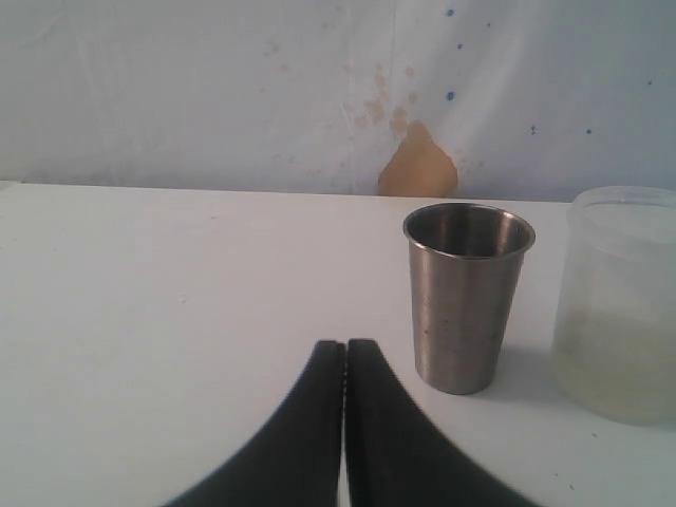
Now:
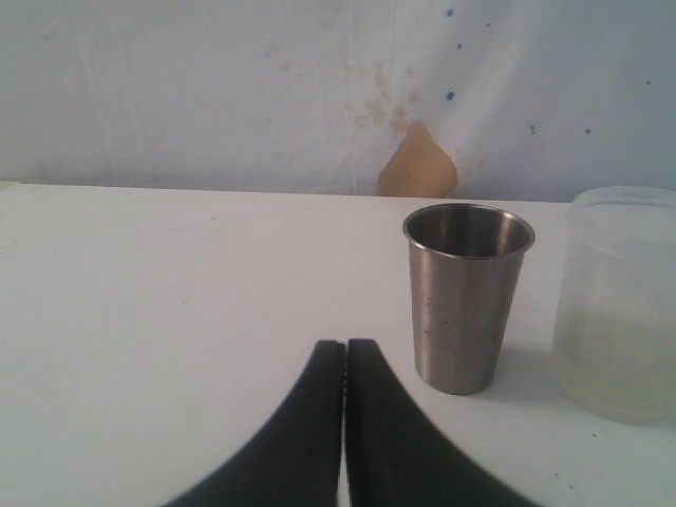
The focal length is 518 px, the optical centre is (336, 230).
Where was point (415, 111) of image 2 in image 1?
[415, 111]
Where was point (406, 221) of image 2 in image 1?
[406, 221]
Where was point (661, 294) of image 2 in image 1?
[662, 294]
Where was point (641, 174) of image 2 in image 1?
[641, 175]
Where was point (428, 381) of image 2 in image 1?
[428, 381]
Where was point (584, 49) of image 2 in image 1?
[584, 49]
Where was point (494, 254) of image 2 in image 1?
[495, 253]
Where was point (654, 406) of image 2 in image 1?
[654, 406]
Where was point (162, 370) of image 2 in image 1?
[161, 369]
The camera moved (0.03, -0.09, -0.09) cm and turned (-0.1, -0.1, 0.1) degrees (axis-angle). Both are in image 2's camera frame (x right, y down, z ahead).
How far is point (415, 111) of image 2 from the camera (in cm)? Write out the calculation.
In image 1: (415, 111)
Lens distortion: small
Without the rotation = (415, 111) rotated by (0.1, 0.1, -0.1) degrees = (416, 110)
Disparity in x = 416 - 415 = 1 px, too small to triangulate
Estimated depth ≈ 71.2 cm
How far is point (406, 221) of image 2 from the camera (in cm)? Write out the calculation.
In image 1: (406, 221)
Lens distortion: small
Without the rotation = (406, 221) rotated by (0.1, 0.1, -0.1) degrees = (407, 220)
Disparity in x = 407 - 406 = 1 px, too small to triangulate
Estimated depth ≈ 36.6 cm
